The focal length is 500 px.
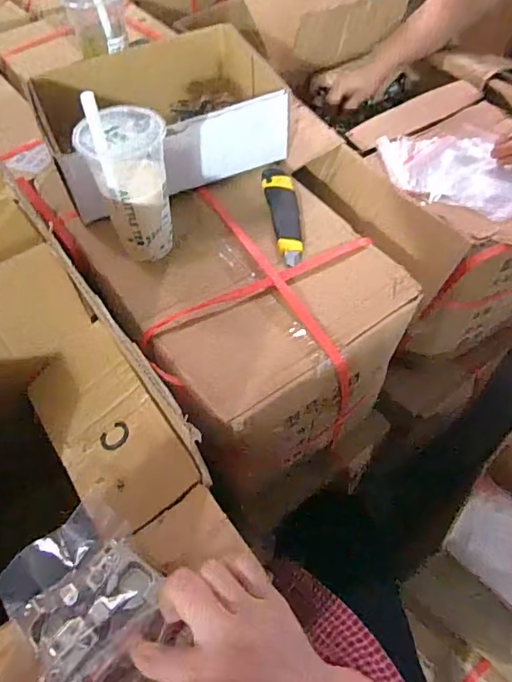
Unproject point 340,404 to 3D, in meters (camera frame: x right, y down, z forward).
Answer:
(0.101, 0.077, 0.594)

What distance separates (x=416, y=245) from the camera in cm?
63.6

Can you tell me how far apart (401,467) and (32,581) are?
2.324ft

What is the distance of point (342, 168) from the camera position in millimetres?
709

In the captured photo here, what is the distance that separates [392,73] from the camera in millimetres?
958

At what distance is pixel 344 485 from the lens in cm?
80.1

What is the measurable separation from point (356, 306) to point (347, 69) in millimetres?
532

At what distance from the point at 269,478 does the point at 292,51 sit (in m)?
0.669

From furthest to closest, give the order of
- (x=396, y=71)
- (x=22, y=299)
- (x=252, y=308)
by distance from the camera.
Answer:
(x=396, y=71) → (x=252, y=308) → (x=22, y=299)

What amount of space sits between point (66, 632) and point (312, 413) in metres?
0.318

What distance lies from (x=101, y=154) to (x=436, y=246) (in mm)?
404

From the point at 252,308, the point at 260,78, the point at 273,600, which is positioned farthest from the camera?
the point at 260,78

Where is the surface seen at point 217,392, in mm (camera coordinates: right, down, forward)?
(-40, 53, 512)

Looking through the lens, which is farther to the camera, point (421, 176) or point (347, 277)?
point (421, 176)

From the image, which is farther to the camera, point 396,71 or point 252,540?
point 396,71

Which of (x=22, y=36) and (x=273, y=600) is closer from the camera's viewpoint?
(x=273, y=600)

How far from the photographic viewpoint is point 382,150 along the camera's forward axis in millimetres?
749

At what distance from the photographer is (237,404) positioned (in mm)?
502

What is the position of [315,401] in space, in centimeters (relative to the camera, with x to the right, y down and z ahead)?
(6.5, 6.7, 54.5)

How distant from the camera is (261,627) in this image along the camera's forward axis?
31.0 cm

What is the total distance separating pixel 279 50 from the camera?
835 mm

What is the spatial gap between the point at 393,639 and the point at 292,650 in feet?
2.218

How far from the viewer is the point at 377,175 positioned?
0.660 m
